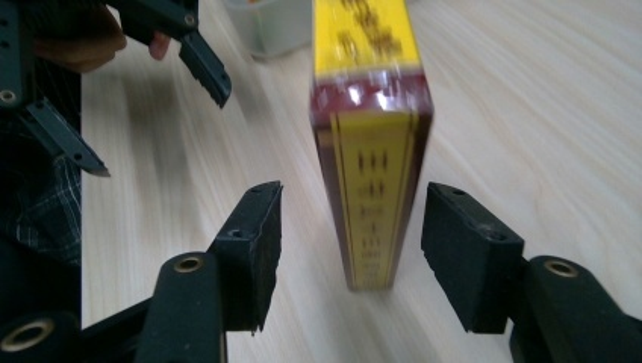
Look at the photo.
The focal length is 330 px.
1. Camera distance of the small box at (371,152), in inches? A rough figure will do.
The small box at (371,152) sits about 3 in away.
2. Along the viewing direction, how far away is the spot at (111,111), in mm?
Depth: 268 mm.
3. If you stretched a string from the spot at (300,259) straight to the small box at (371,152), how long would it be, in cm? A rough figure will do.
Looks like 11 cm.
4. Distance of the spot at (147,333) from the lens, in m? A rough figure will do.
Somewhere near 0.05 m.
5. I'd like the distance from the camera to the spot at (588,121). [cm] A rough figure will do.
20 cm.
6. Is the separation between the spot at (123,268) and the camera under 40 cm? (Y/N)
Y
